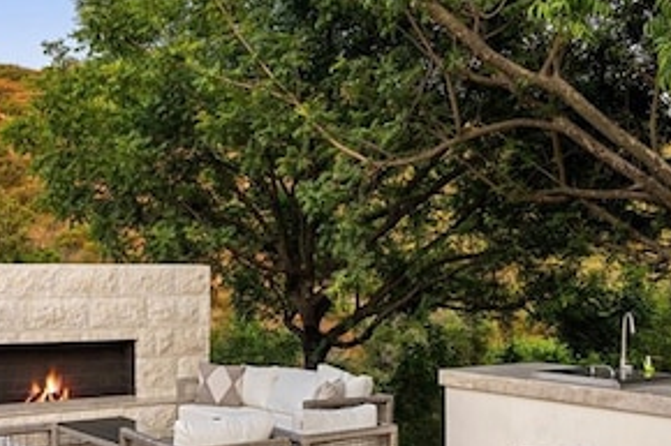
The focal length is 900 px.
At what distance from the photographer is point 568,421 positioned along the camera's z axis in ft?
15.5

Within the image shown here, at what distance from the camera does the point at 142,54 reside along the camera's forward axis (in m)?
9.71

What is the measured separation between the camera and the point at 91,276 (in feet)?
25.7

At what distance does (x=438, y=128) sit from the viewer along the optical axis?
7.88 m

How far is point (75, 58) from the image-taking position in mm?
11193

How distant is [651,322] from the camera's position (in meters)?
10.3

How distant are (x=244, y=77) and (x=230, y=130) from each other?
67 centimetres

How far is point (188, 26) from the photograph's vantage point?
8985mm

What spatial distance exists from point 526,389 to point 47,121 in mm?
7758

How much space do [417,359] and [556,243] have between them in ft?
6.47

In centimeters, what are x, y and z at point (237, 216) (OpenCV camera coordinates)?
(-118, -8, 1060)

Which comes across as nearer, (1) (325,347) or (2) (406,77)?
(2) (406,77)

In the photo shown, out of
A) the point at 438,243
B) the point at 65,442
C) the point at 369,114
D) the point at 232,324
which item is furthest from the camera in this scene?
the point at 232,324

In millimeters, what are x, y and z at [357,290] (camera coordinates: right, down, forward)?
(209, 681, 9061)

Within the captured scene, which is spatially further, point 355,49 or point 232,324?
point 232,324

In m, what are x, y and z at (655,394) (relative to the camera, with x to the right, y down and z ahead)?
(1.56, 0.84, 4.48)

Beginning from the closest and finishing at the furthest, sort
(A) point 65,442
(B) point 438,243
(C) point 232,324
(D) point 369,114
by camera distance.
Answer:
(A) point 65,442, (D) point 369,114, (B) point 438,243, (C) point 232,324

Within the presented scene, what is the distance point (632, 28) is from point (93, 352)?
5414 mm

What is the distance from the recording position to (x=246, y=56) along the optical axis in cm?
790

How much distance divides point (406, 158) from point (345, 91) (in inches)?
34.5

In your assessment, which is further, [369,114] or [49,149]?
[49,149]

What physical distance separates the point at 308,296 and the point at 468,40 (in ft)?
15.2

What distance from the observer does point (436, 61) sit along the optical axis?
7.32m
